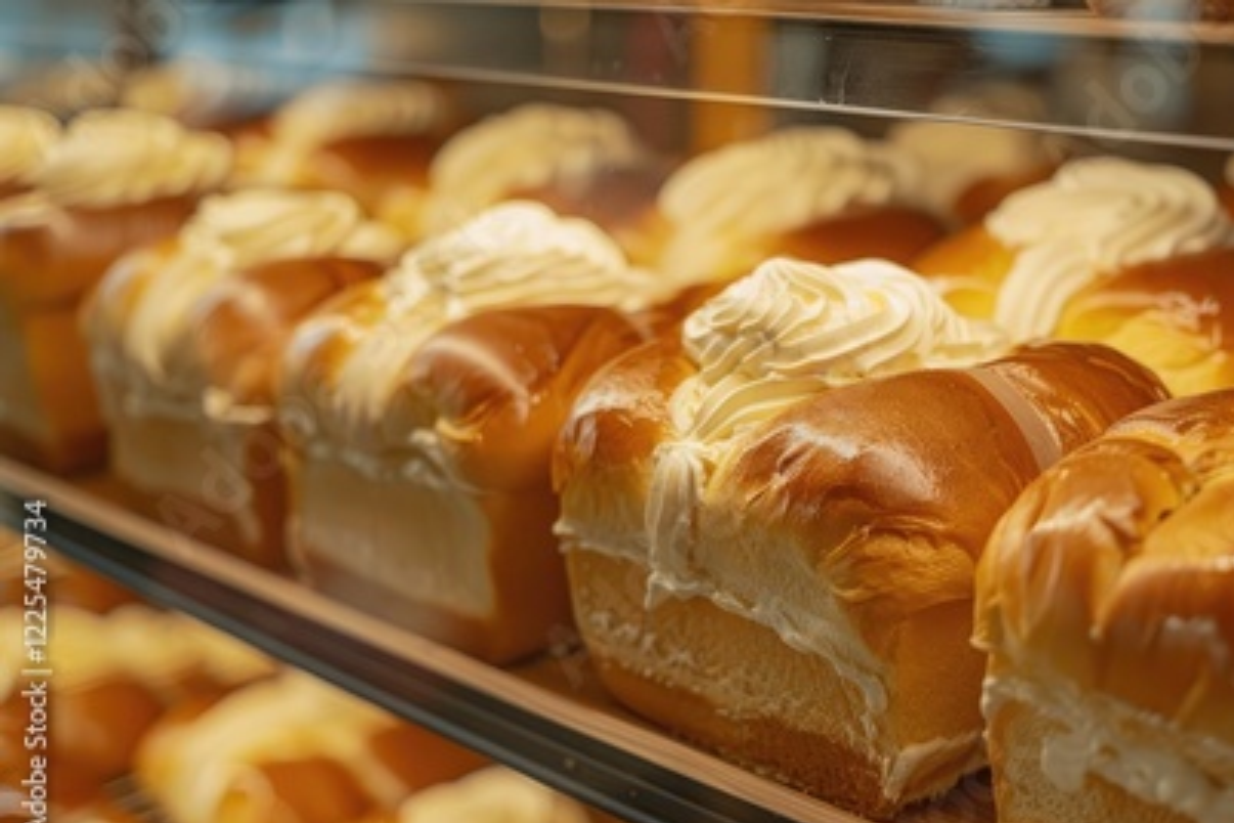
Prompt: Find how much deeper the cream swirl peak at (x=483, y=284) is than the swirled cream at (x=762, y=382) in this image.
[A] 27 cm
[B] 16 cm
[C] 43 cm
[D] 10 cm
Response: D

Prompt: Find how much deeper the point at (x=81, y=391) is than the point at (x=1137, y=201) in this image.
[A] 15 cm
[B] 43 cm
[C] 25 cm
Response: A

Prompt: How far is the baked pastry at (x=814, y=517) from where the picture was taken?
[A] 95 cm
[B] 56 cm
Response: B

